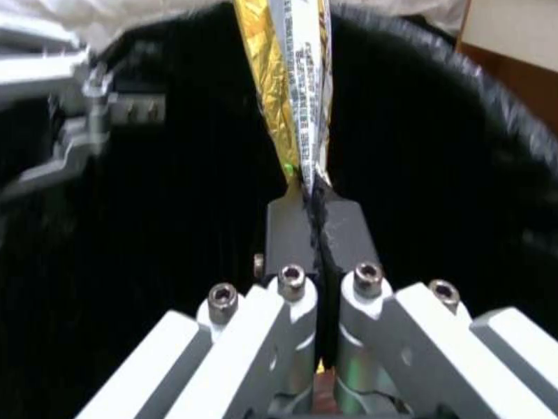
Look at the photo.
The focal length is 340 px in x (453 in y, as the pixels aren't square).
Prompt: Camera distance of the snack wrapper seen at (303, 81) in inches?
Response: 5.1 inches.

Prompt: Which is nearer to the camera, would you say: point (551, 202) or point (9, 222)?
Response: The closer one is point (551, 202).

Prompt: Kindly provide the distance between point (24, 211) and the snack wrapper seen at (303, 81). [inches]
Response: Looks like 5.2 inches.

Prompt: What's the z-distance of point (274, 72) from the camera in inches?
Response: 5.3 inches, roughly.

